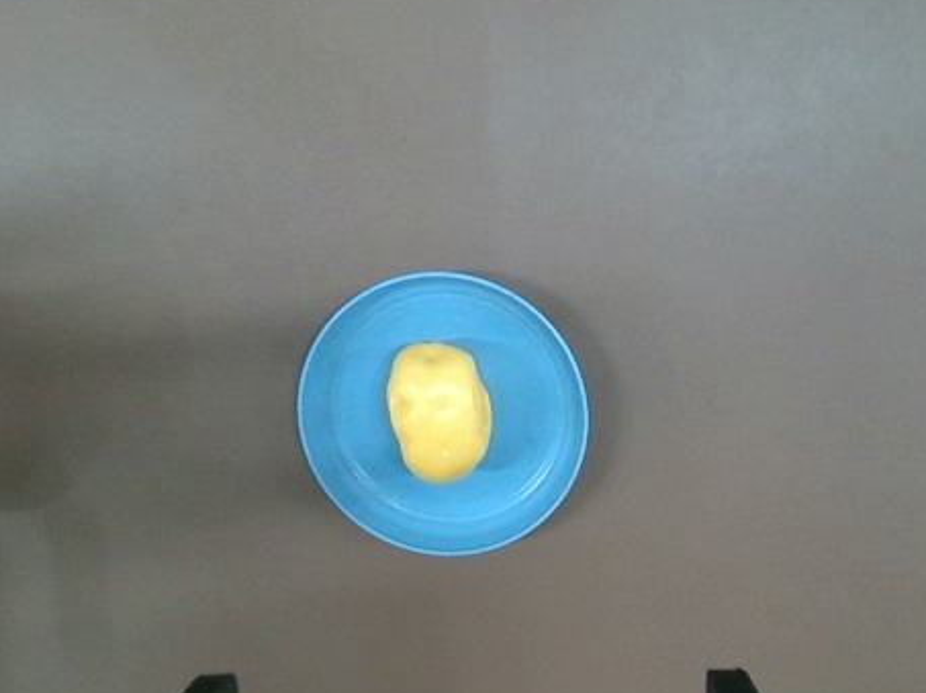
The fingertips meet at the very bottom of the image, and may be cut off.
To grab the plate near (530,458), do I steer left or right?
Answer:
Right.
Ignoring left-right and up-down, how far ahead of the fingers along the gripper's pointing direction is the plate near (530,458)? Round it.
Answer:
0.38 metres.
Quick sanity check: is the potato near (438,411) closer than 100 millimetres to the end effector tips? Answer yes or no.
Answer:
No.
